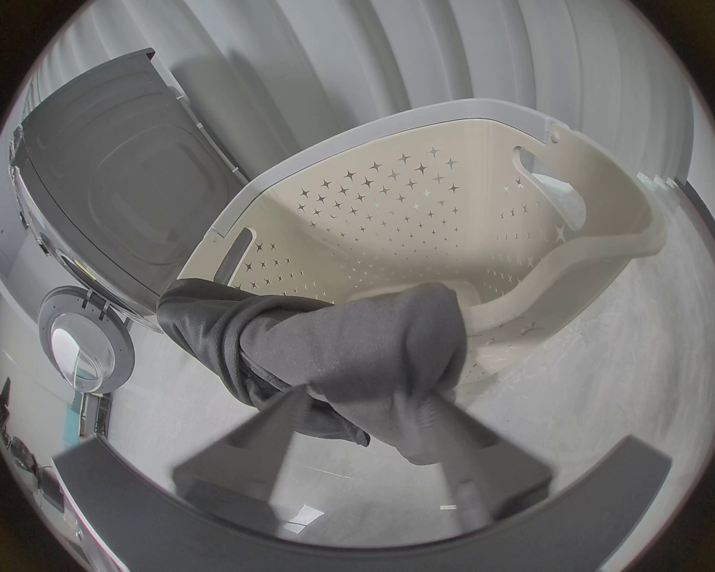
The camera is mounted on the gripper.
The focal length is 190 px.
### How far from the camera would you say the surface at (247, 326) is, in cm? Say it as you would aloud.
Twelve centimetres

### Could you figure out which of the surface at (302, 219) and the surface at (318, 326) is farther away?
The surface at (302, 219)

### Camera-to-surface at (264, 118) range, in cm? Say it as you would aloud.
Forty-two centimetres

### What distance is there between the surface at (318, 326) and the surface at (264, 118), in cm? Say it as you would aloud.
Sixty-six centimetres

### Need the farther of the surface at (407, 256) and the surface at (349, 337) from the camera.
The surface at (407, 256)

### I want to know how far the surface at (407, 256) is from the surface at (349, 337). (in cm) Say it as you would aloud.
Thirty-two centimetres

